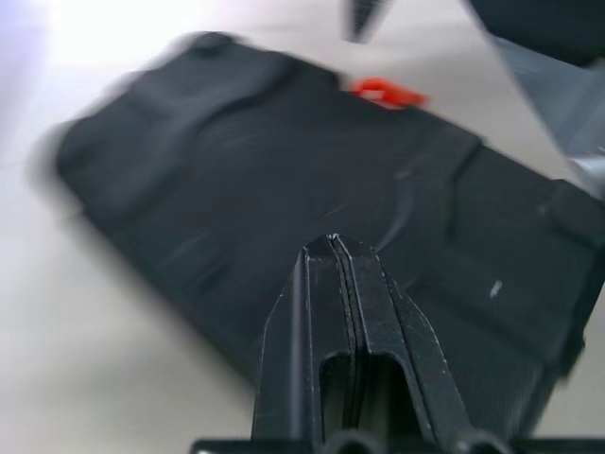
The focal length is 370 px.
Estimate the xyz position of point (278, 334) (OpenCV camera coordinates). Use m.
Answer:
(-0.004, 0.017, 0.061)

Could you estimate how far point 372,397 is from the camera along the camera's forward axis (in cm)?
6.1

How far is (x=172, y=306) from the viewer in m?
0.17

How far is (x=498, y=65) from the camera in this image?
0.29 metres

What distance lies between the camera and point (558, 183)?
206mm

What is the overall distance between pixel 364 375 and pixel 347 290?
0.049ft

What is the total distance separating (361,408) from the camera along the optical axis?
0.205 feet

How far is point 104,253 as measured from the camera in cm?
19.4

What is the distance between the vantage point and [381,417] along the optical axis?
61 millimetres

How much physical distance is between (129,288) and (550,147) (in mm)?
259

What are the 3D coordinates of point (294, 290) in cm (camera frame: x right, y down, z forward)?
(-0.1, 1.1, 6.8)

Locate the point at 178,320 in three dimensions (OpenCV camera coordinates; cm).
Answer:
(-5.5, 4.0, 16.6)

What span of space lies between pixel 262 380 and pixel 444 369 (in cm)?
2.9

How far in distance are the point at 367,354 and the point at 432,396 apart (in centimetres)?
1.1

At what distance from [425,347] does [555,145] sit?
0.766ft

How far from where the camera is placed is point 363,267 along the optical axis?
0.07 m

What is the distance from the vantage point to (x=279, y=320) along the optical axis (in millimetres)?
63
